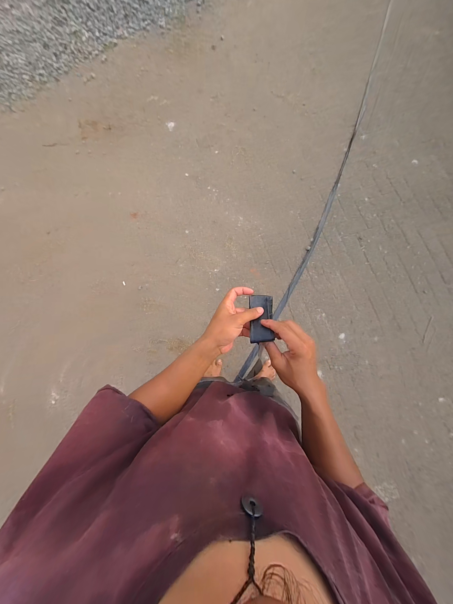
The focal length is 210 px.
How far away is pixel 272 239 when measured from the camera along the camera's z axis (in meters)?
1.47

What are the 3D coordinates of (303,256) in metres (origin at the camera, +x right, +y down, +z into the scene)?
(0.519, -0.311, 1.435)

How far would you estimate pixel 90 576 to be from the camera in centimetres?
15.4

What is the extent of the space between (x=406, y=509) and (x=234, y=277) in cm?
163.2

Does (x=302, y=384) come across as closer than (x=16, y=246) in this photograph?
Yes

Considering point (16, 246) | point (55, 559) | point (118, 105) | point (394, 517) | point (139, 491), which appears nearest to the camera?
point (55, 559)

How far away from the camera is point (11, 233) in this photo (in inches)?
57.59

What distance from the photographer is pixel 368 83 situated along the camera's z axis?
1790 mm

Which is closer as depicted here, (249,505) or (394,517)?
(249,505)

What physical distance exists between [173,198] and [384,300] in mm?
1593

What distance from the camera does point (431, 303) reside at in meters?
1.32

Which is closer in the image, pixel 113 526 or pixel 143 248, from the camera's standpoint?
pixel 113 526

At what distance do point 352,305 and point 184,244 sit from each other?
1183 millimetres

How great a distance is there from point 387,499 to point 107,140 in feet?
9.97

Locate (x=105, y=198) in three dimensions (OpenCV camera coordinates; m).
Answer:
(-0.894, -0.762, 1.562)

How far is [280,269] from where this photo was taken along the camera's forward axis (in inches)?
55.78

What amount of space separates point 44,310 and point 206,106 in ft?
6.46

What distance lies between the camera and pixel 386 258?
142.7cm

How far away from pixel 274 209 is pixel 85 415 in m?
1.57

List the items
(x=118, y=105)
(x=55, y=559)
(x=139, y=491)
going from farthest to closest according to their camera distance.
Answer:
(x=118, y=105) > (x=139, y=491) > (x=55, y=559)

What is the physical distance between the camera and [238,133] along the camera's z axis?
1670 mm

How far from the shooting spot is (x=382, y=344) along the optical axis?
4.287ft

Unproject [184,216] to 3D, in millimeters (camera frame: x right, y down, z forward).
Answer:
(-300, -613, 1521)
